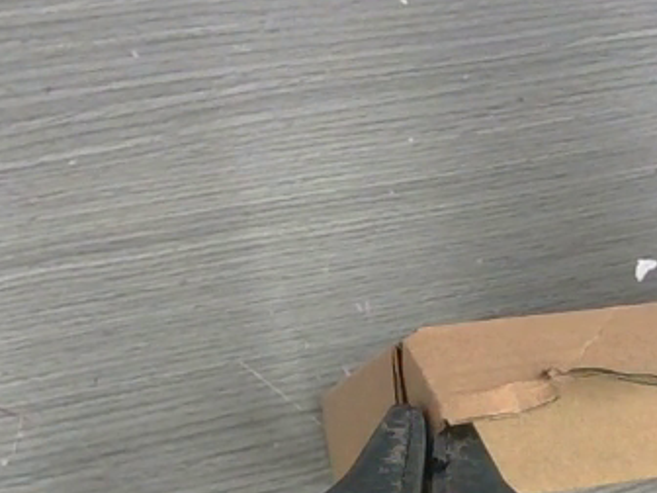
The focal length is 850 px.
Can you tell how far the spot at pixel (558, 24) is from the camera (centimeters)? 32.2 centimetres
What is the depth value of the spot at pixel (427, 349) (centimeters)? 14.7 centimetres
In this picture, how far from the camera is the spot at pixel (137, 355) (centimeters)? 27.5 centimetres
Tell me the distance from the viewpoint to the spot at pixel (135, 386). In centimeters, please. 27.2 centimetres
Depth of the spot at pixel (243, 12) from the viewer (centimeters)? 30.9 centimetres
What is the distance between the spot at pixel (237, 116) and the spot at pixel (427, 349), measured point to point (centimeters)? 17.1 centimetres
